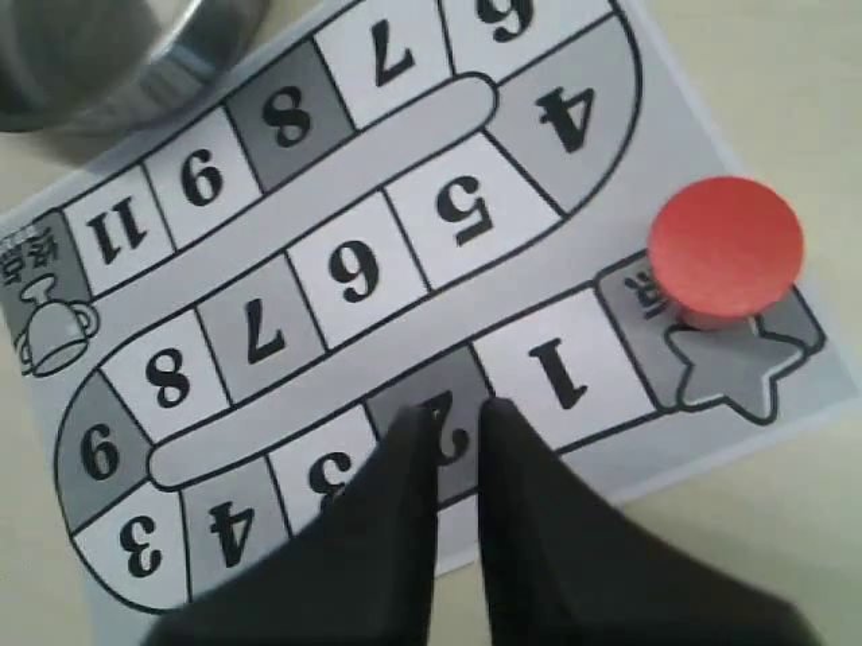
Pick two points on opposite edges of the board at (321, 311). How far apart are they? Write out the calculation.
Real size ≈ 29.2 cm
Opposite edges: (40, 422), (729, 152)
Apparent size = √((729 − 40)² + (422 − 152)²) = 740 px
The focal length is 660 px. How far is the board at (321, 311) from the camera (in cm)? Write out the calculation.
Depth = focal length × real size / apparent size = 660 × 29.2 / 740 = 26.0 cm
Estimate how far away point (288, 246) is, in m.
0.259
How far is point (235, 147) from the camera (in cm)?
27.1
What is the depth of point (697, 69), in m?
0.217
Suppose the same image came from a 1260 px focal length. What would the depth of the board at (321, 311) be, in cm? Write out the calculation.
Depth = focal length × real size / apparent size = 1260 × 29.2 / 740 = 49.7 cm
